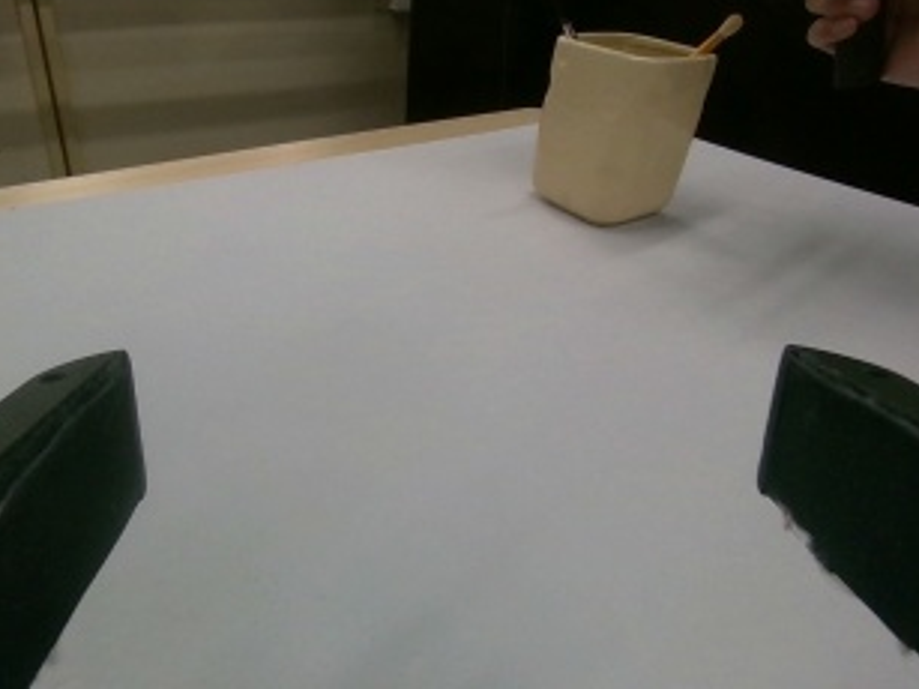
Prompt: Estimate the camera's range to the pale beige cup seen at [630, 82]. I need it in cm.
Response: About 38.6 cm.

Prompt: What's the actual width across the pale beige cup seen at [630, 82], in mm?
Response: 97 mm wide.

